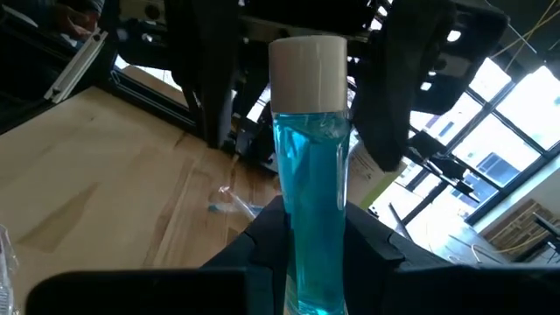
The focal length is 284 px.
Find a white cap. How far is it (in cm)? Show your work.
Location: (308, 71)
Opposite edges: (270, 74), (346, 74)
Span in the image = 346 − 270 = 76 px
True span ≈ 2.3 cm
Depth = focal length × true span / span in the image = 284 × 2.3 / 76 = 8.6 cm
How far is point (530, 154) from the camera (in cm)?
389.6
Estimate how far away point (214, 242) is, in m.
0.414
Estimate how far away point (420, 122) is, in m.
3.916
